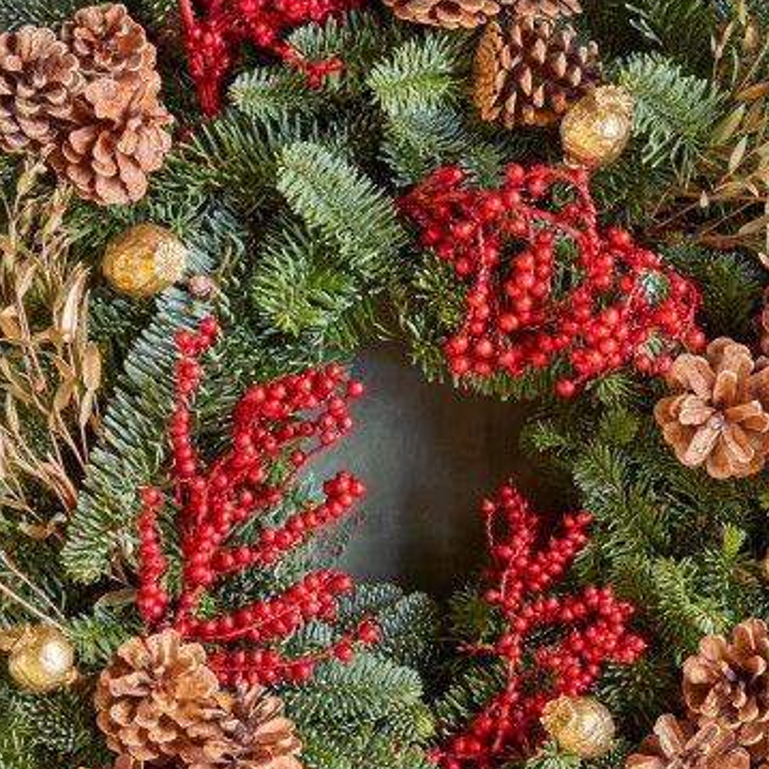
What gripper opening do I need for the red berry sprig @ <245, 498>? Use m.
=> Roughly 0.081 m.
Figure out the length of the red berry sprig @ <245, 498>. Use m.
=> Roughly 0.147 m.
What's the camera's distance to the christmas wreath? Use m.
=> Roughly 0.870 m.
